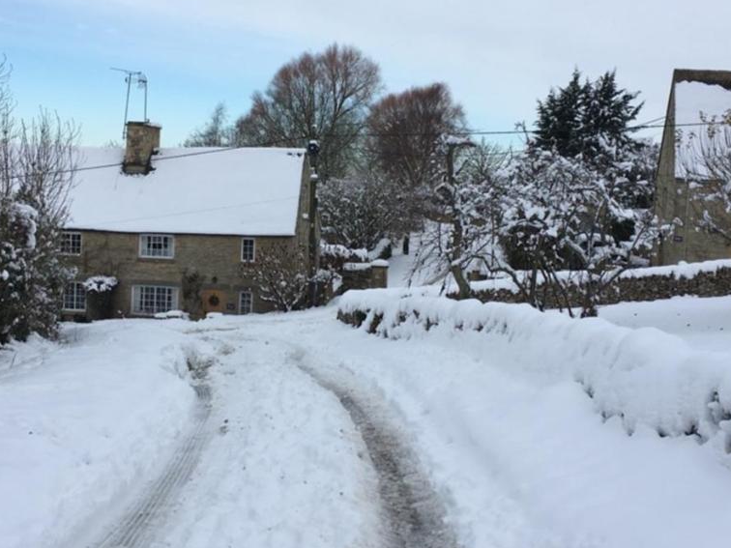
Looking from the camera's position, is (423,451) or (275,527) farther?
(423,451)

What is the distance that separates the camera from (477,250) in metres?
16.8

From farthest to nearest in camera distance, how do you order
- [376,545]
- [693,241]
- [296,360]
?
[693,241]
[296,360]
[376,545]

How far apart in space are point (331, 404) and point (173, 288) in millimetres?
27002

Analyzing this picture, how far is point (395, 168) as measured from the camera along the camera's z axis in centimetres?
5659

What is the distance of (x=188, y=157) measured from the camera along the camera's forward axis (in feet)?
130

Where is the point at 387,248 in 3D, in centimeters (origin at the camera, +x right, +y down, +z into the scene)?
(144, -172, 5199)

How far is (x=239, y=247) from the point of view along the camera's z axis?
35.8 meters

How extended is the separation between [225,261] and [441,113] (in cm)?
3447

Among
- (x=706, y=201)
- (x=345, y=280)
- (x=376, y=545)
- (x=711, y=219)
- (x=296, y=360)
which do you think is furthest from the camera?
(x=345, y=280)

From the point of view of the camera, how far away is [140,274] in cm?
3588

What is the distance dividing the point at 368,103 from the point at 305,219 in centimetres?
3020

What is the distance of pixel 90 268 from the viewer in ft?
117

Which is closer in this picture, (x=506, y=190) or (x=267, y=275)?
(x=506, y=190)

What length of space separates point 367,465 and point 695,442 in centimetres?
312

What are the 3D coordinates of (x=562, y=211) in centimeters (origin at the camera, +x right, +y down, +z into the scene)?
(378, -122, 1493)

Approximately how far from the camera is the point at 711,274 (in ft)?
82.3

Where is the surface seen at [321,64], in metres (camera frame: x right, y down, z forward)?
(-3.92, -18.57, 66.83)

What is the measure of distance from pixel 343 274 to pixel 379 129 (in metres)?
27.4

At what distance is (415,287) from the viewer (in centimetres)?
3071

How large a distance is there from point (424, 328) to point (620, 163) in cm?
575

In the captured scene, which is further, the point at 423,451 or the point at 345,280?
the point at 345,280

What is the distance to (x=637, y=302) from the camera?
24.6m
